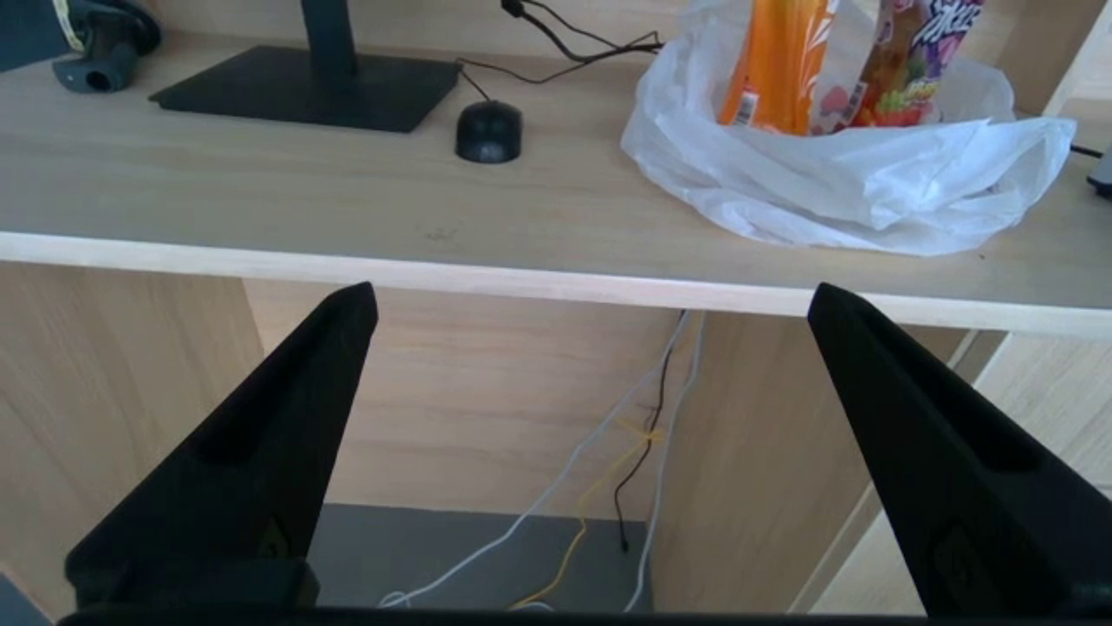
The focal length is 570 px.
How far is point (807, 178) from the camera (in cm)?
31.1
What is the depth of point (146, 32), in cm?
56.2
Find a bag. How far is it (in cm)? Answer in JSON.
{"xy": [916, 190], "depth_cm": 27.0}
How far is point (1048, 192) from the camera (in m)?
0.47
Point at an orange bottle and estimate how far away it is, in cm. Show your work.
Pixel: (770, 94)
Endpoints: (740, 53), (818, 71)
Size in the image = √((818 - 740)² + (71 - 53)²) = 80 px
True size ≈ 5.8 cm
Distance = focal length × true size / size in the image = 570 × 5.8 / 80 = 41.3 cm
